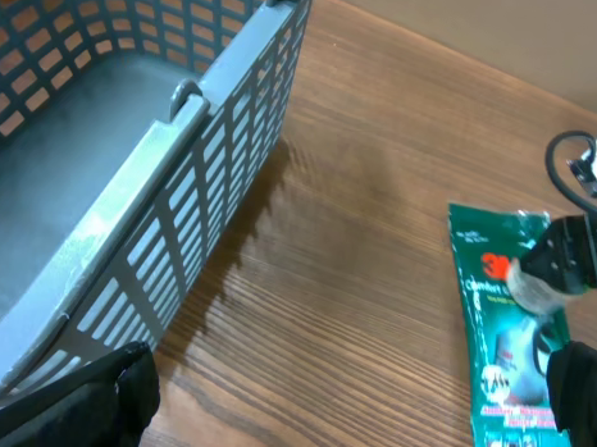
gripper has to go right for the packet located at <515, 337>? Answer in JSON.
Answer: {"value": true}
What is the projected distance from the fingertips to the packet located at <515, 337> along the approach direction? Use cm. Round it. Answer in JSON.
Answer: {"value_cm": 27}
